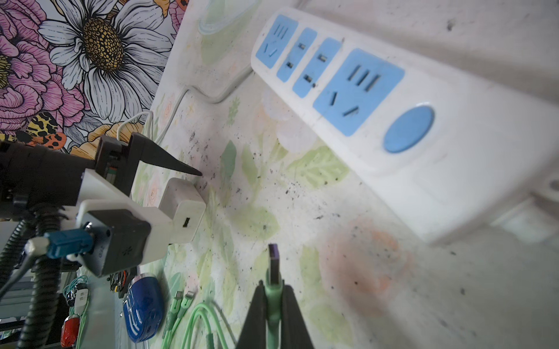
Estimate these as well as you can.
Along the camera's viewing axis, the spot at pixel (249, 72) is 23 centimetres out.
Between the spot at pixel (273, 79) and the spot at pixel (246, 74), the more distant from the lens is the spot at pixel (246, 74).
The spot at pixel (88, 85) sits 51 centimetres from the camera.
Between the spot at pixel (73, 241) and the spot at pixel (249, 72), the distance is 21 centimetres.
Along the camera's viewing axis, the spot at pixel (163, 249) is 16 centimetres out.
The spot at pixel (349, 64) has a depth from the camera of 11 centimetres.
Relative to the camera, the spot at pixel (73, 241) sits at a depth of 12 centimetres.
